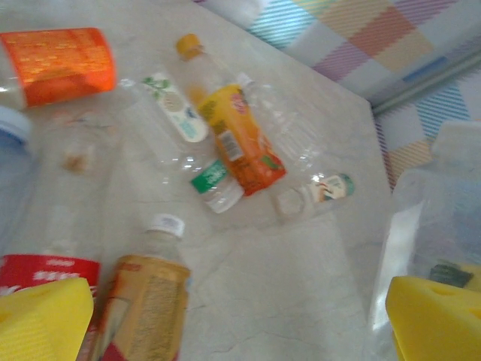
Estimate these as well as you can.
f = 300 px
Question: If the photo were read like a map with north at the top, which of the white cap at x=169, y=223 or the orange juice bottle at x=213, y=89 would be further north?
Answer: the orange juice bottle

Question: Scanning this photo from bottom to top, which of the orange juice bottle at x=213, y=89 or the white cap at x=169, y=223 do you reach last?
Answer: the orange juice bottle

